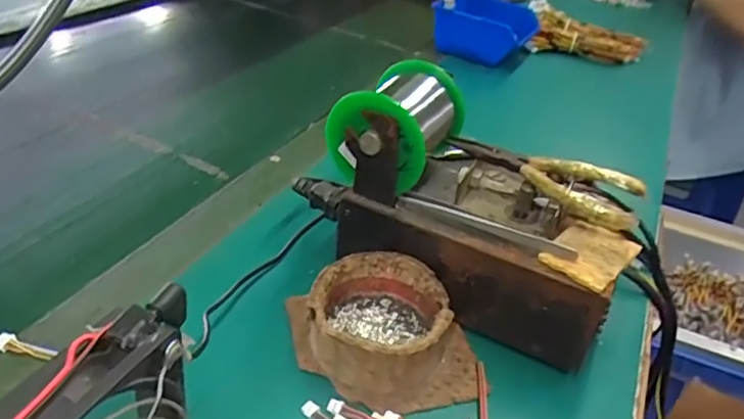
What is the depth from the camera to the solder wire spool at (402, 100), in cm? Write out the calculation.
Edge pixels: (440, 66), (347, 177)
Actual size parallel to the image plane ≈ 9.9 cm
Size in the image = sqrt((440 - 347)^2 + (177 - 66)^2) = 145 px
Focal length ≈ 590 px
Depth = focal length * actual size / size in the image = 590 * 9.9 / 145 = 40.3 cm
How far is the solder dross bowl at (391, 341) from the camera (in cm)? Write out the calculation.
Edge pixels: (380, 251), (380, 403)
Actual size parallel to the image plane ≈ 9.5 cm
Size in the image = 403 - 251 = 152 px
Depth = focal length * actual size / size in the image = 590 * 9.5 / 152 = 36.9 cm
